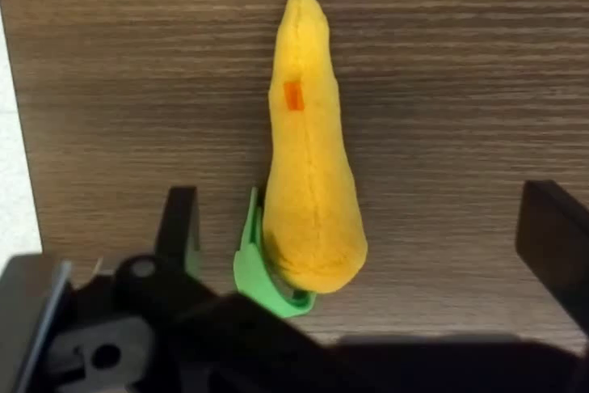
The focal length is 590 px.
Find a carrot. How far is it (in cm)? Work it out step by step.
Pixel: (312, 168)
Opposite edges: (278, 29), (324, 294)
Span in the image = √((324 − 278)² + (294 − 29)²) = 269 px
Physical span ≈ 9.2 cm
Depth = focal length × physical span / span in the image = 590 × 9.2 / 269 = 20.2 cm
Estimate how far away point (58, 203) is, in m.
0.28
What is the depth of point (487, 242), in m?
0.27
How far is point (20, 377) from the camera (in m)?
0.09
